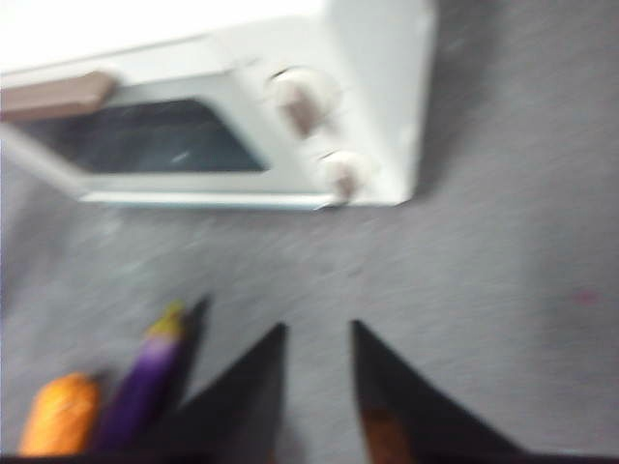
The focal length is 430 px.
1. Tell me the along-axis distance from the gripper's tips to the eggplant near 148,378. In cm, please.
Looking down the gripper's axis, the fingertips are behind the eggplant near 148,378 by 17.0 cm.
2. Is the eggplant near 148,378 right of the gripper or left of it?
From the hand's current position, the eggplant near 148,378 is to the left.
